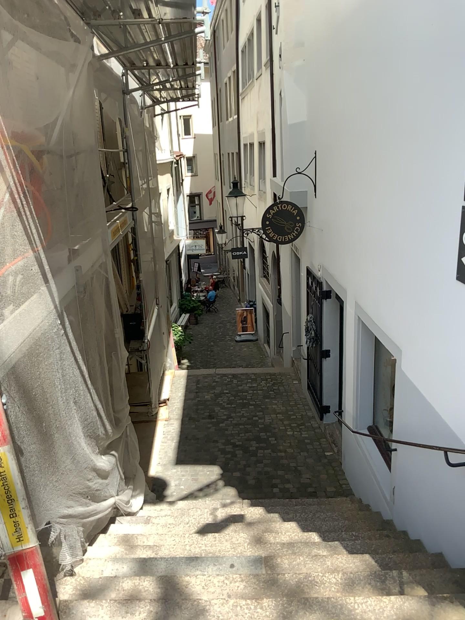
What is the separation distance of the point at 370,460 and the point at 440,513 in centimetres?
154

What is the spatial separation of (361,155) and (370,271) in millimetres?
1018

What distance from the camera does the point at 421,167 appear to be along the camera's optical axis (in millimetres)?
3205

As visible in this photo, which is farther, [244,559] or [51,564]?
[244,559]

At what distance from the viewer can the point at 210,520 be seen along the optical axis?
14.1 feet

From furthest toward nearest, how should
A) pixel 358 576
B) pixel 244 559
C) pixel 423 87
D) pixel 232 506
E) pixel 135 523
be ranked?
1. pixel 232 506
2. pixel 135 523
3. pixel 244 559
4. pixel 423 87
5. pixel 358 576

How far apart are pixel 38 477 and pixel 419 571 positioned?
2196mm

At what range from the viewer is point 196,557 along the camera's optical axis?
3.39 m

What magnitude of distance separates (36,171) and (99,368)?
6.08 ft

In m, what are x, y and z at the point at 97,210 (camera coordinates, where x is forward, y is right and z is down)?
(4.48, -1.19, -0.85)

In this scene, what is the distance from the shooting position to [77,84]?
3.31 m

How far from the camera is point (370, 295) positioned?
177 inches

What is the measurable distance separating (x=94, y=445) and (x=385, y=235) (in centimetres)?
271

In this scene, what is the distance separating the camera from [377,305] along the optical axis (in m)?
4.31

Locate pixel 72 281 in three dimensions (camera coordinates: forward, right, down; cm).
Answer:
(349, -109, -18)

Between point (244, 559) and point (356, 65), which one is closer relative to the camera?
point (244, 559)

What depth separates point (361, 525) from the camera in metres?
4.12

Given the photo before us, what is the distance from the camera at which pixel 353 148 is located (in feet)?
15.4

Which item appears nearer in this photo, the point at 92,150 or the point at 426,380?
the point at 426,380

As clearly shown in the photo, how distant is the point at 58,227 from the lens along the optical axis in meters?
3.15

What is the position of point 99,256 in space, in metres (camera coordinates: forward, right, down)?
(4.48, -1.17, -0.45)

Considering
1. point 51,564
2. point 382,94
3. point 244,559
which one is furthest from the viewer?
point 382,94

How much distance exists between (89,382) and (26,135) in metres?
1.83
